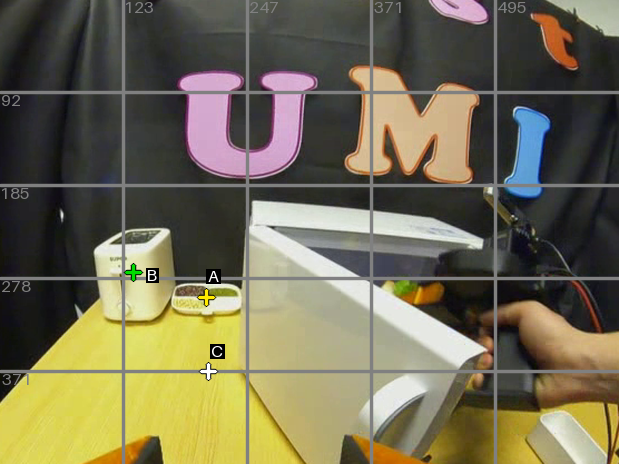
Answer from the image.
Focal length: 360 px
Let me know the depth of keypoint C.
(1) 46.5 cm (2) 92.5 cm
(1)
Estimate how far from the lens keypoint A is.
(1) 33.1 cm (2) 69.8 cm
(2)
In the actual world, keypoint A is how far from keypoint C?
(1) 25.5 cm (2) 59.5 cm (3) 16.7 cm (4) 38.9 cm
(1)
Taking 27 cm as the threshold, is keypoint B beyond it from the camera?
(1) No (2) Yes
(2)
